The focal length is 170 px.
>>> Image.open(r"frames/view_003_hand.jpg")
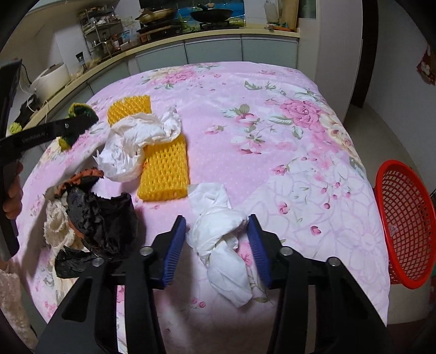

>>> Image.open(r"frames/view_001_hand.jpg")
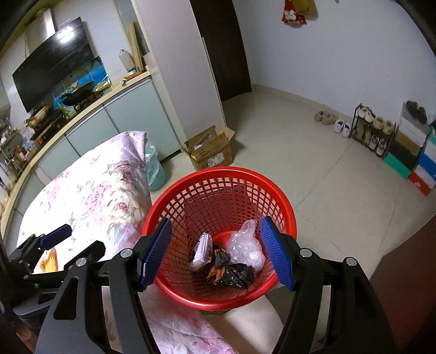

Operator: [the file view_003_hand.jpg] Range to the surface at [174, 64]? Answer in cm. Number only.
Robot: 90.7
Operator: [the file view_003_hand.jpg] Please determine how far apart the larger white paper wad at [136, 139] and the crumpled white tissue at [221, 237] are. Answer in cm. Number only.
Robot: 12.1
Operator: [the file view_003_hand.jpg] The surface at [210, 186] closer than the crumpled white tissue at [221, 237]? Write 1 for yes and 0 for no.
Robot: 0
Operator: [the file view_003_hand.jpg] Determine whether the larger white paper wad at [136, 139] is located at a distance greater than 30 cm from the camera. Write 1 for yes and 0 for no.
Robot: 0
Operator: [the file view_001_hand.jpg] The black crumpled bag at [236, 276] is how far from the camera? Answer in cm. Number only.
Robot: 22.4
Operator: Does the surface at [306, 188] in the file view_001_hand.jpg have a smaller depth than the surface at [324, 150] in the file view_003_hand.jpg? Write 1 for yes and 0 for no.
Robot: 0
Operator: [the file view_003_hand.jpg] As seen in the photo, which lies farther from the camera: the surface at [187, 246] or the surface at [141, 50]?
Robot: surface at [141, 50]
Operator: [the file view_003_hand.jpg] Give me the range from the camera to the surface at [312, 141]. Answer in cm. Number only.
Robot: 16.5
